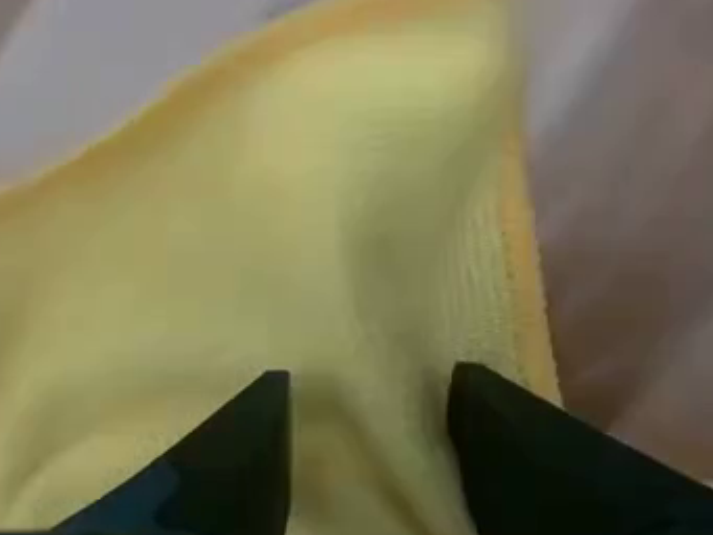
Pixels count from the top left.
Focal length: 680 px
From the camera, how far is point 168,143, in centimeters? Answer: approx. 11 cm
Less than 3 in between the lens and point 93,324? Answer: nope
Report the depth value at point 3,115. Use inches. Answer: approx. 5 in
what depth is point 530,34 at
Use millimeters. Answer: approx. 95 mm
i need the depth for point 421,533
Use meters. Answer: approx. 0.10 m
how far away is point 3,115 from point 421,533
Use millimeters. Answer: approx. 101 mm
